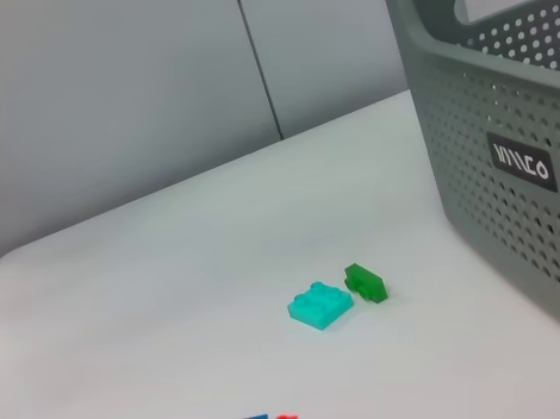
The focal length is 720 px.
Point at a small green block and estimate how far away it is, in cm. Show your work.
Location: (366, 282)
Edges: (344, 270), (386, 297)
Span in pixels = sqrt((386 - 344)^2 + (297 - 270)^2) = 50 px
Real span: about 3.5 cm
Distance from the camera = focal length * real span / span in pixels = 720 * 3.5 / 50 = 50.4 cm
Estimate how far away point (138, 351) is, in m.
0.53
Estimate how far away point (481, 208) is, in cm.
44.8
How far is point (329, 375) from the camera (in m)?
0.43
